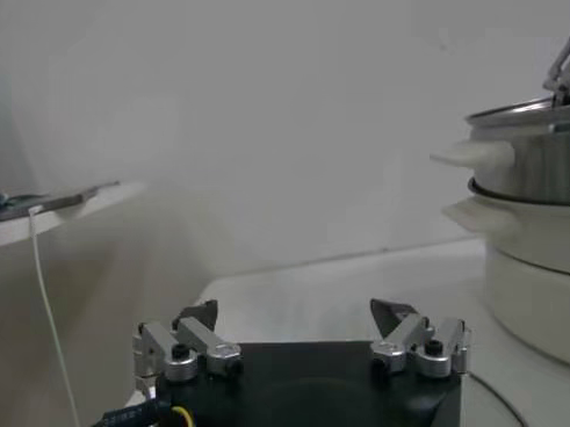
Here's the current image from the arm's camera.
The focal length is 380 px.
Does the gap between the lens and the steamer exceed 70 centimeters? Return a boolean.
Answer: False
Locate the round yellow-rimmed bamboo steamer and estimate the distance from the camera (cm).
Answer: Not visible
